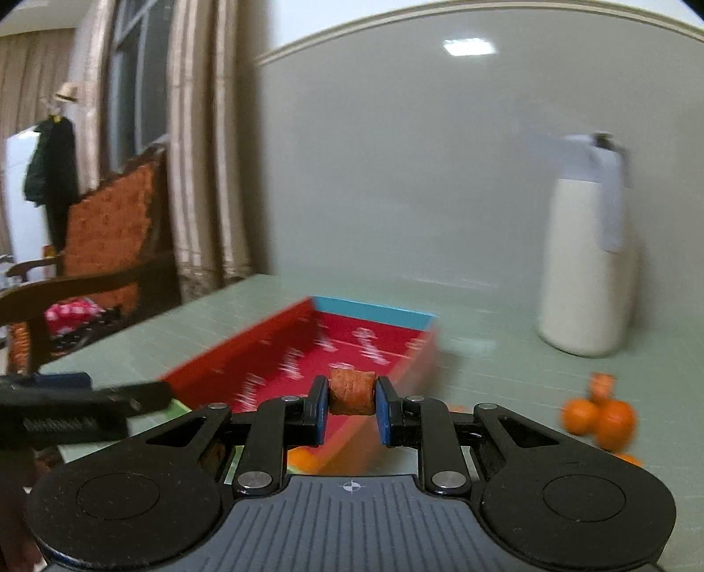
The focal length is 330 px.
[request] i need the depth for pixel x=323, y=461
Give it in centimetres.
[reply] It's 16.3 cm away.
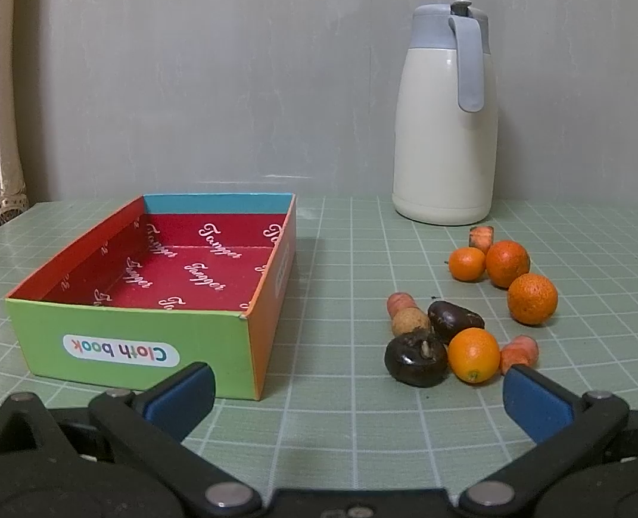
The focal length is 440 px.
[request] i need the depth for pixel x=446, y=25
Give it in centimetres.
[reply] It's 43.2 cm away.
